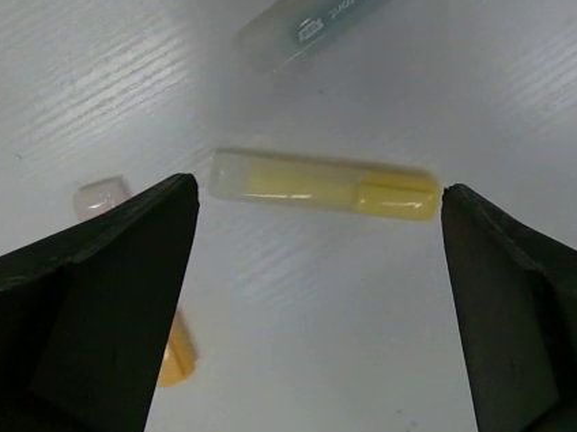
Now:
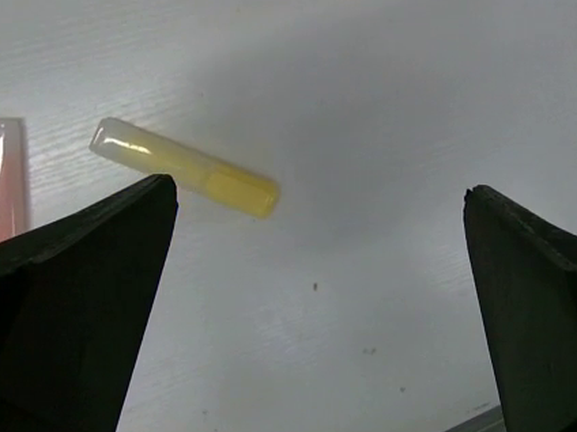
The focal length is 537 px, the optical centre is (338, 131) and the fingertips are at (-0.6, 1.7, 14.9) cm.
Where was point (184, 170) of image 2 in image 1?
[326, 194]
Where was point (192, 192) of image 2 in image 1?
[343, 212]
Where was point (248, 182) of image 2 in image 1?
[401, 187]
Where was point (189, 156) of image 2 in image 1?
[327, 175]
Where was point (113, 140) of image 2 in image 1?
[231, 177]
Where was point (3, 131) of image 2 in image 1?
[103, 197]
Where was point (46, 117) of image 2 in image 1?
[146, 168]
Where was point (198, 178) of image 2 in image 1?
[346, 198]
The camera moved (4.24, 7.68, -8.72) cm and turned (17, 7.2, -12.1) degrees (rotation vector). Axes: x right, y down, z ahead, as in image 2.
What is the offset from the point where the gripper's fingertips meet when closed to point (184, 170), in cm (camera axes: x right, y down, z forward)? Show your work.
Match in image 1: (326, 194)
Lens distortion: small
Without the rotation = (326, 194) rotated by (-17, -7.2, 12.1) degrees = (222, 356)
Parallax in y = 356 - 170 = 186 px
Pixels from centre = 356 - 131 = 225 px
Depth = (focal length * move down - pixels from centre * move ahead) / parallax = (537 * 7.68 - 225 * (-8.72)) / 186 = (4124.16 - (-1962)) / 186 = 6086.16 / 186 = 32.7 cm
Right of the camera = (x - centre x) * depth / focal length = (184 - 338) * 32.7 / 537 = -9.4 cm
Down from the camera = (y - centre y) * depth / focal length = (170 - 131) * 32.7 / 537 = 2.4 cm
From the fingertips = (right, down, depth) - fingertips = (-9.4, 2.4, 32.7) - (-0.6, 1.7, 14.9) = (-8.8, 0.7, 17.8) cm
Between the fingers? no
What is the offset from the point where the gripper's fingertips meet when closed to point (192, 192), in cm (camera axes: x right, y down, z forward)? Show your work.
Match in image 1: (343, 212)
Lens distortion: small
Without the rotation = (343, 212) rotated by (-17, -7.2, 12.1) degrees = (235, 380)
Parallax in y = 380 - 192 = 188 px
Pixels from centre = 380 - 131 = 249 px
Depth = (focal length * move down - pixels from centre * move ahead) / parallax = (537 * 7.68 - 249 * (-8.72)) / 188 = (4124.16 - (-2171.28)) / 188 = 6295.44 / 188 = 33.5 cm
Right of the camera = (x - centre x) * depth / focal length = (192 - 338) * 33.5 / 537 = -9.1 cm
Down from the camera = (y - centre y) * depth / focal length = (192 - 131) * 33.5 / 537 = 3.8 cm
From the fingertips = (right, down, depth) - fingertips = (-9.1, 3.8, 33.5) - (-0.6, 1.7, 14.9) = (-8.5, 2.1, 18.6) cm
Between the fingers? no
